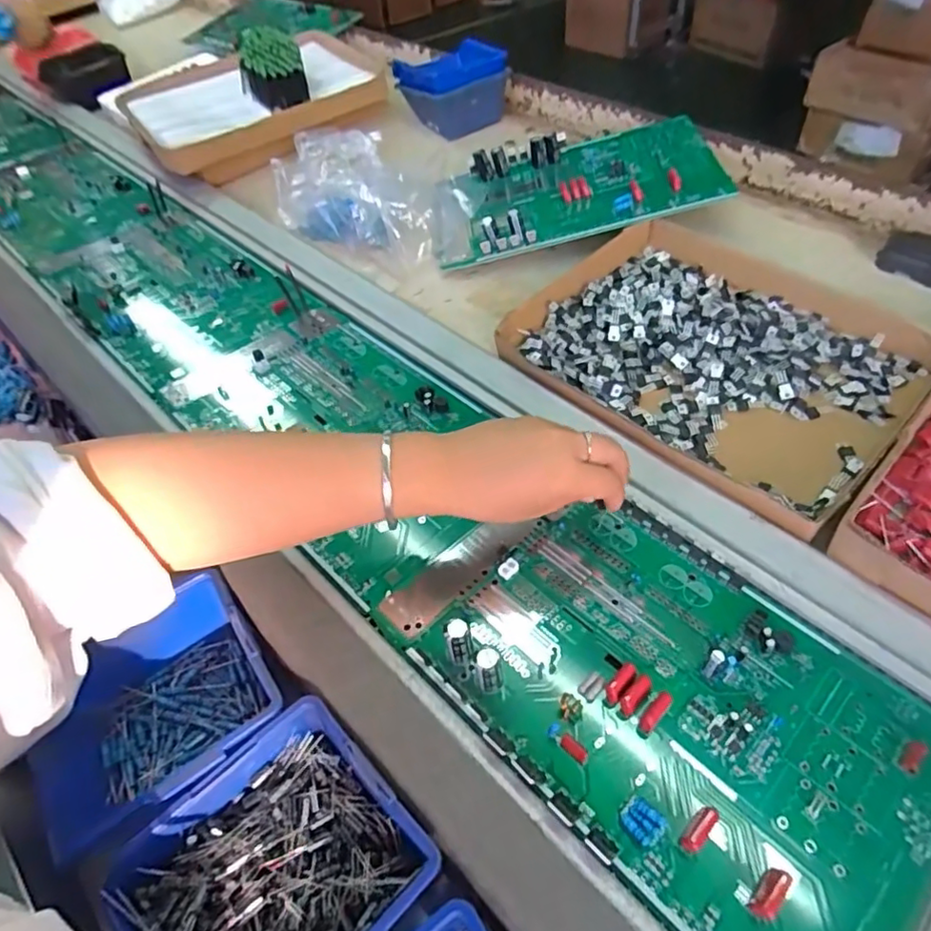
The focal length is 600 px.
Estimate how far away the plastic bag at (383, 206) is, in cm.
68.6
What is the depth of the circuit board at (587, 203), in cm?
65.7
